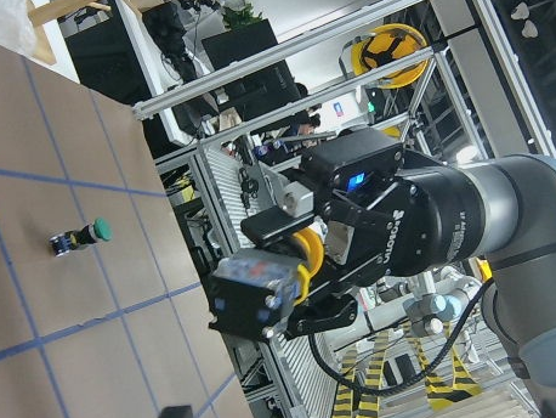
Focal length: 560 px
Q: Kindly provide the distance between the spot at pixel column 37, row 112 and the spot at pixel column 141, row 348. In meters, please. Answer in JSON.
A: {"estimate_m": 0.44}
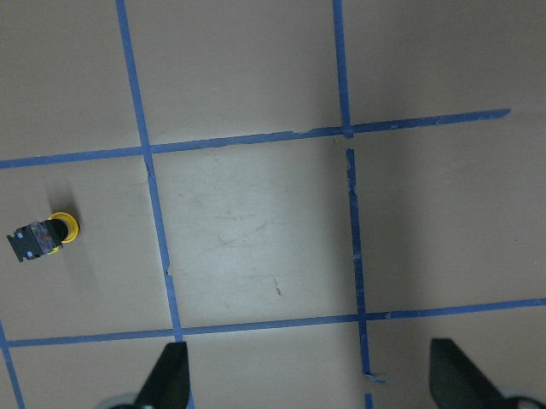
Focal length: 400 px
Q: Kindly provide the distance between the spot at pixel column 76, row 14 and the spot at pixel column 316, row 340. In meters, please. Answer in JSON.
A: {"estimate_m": 0.49}
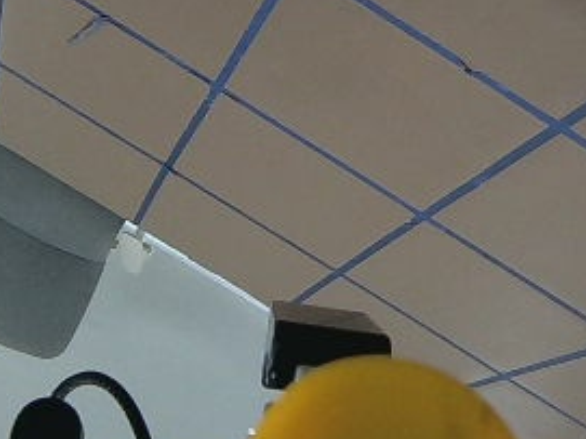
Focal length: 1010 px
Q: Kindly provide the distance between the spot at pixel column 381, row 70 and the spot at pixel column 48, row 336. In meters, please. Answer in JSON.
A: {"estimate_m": 1.52}
